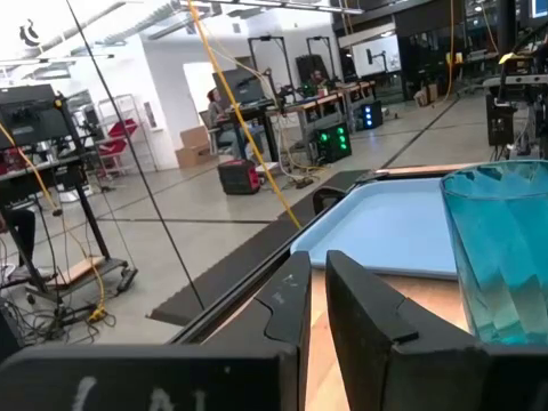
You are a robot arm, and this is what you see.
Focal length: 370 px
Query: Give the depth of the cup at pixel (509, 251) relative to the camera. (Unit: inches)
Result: Depth: 9 in.
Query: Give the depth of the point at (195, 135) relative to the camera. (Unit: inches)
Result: Depth: 259 in.
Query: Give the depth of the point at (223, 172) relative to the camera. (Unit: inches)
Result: Depth: 187 in.
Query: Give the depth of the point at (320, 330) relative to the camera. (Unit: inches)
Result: Depth: 15 in.
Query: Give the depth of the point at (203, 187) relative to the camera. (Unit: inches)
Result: Depth: 210 in.
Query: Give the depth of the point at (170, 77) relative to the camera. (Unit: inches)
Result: Depth: 256 in.
